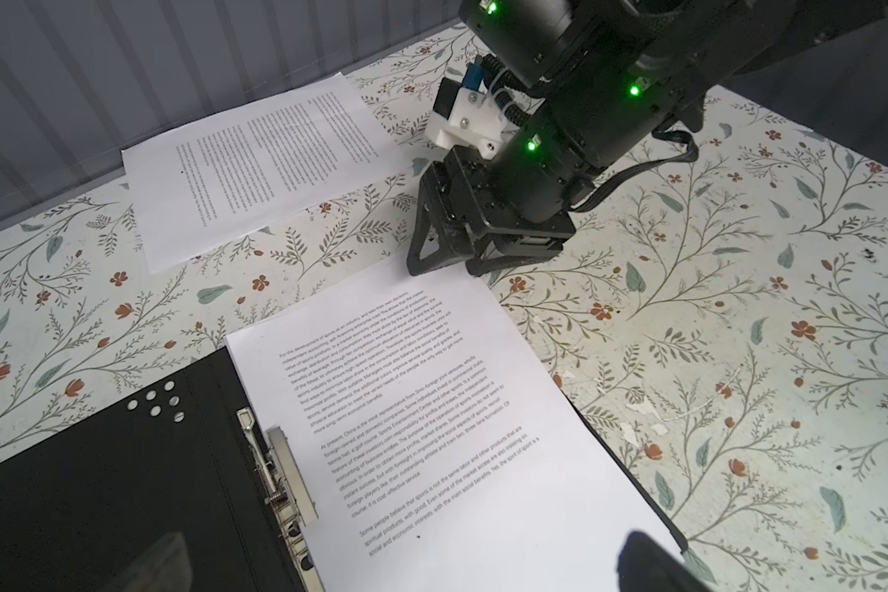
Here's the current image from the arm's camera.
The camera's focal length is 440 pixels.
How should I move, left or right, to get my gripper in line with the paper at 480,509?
Right, as far as I can tell.
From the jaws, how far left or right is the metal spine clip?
I'd say 7.8 centimeters to the left.
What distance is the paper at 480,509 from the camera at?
Roughly 30.1 centimeters.
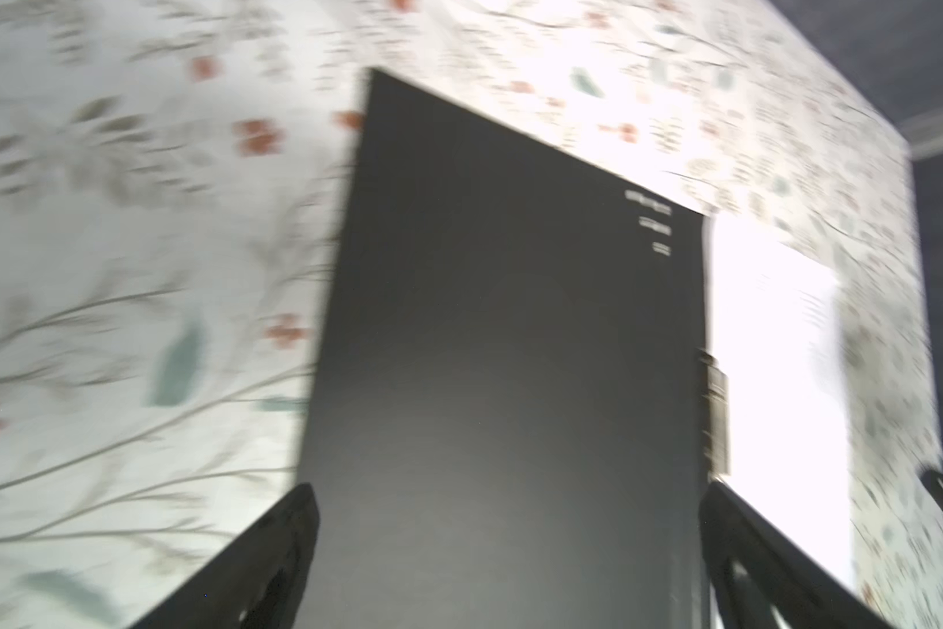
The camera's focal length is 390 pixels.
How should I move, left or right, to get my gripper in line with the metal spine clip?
Right, as far as I can tell.
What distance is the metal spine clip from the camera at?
Roughly 29.0 centimeters.
